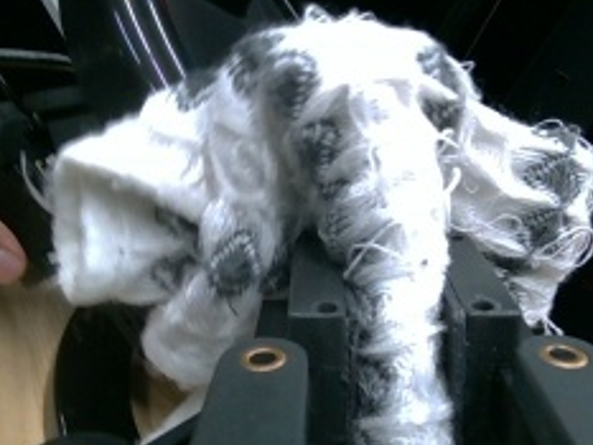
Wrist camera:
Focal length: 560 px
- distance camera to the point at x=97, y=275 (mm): 119
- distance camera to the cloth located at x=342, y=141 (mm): 86
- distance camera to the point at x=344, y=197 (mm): 85
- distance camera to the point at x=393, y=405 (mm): 77
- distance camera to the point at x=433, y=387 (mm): 78
